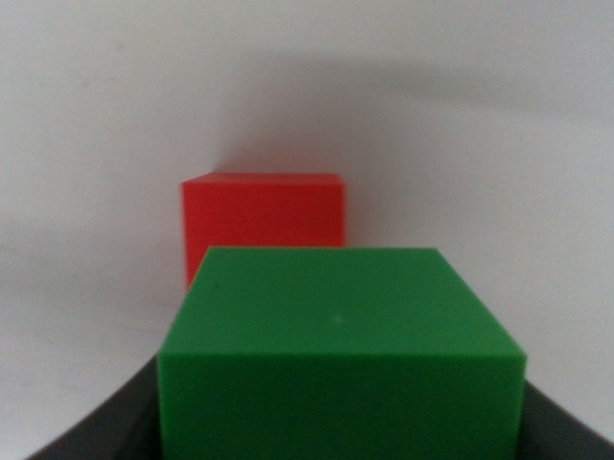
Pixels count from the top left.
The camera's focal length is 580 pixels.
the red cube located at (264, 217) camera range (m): 0.18
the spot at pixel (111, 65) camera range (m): 0.22
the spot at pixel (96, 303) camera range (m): 0.23
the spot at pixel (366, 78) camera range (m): 0.21
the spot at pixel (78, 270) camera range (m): 0.22
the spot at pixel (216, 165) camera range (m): 0.22
